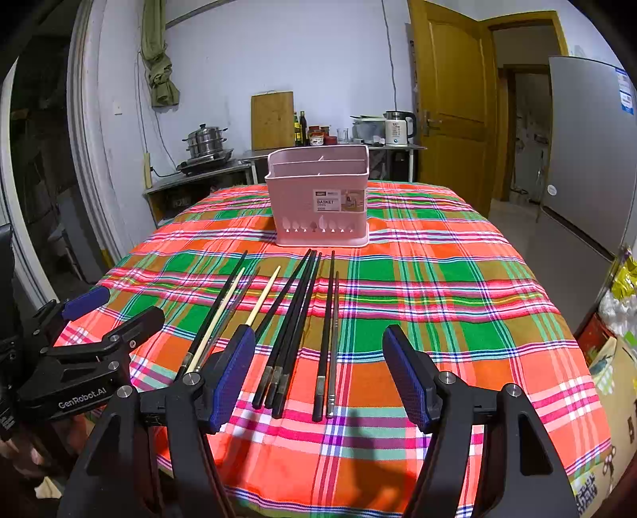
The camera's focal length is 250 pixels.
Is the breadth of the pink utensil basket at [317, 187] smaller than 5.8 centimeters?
no
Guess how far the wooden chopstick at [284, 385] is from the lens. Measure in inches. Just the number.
7.1
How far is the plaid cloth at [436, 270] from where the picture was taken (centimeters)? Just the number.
29.2
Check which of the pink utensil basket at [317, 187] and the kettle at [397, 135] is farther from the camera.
kettle
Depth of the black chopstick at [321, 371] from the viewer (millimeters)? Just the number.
194
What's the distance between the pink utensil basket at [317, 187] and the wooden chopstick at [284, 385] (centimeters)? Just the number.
25.1
